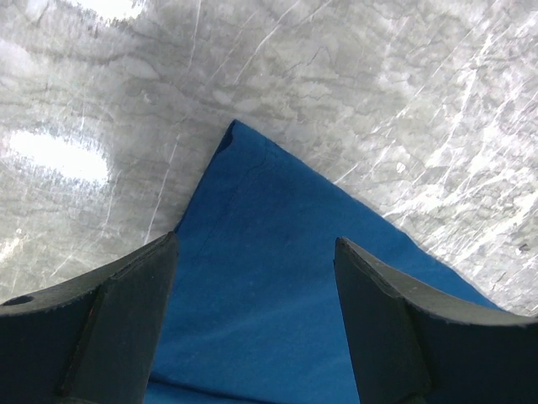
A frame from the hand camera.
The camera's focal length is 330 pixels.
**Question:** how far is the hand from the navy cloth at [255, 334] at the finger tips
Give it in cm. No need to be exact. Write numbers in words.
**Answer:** twelve centimetres

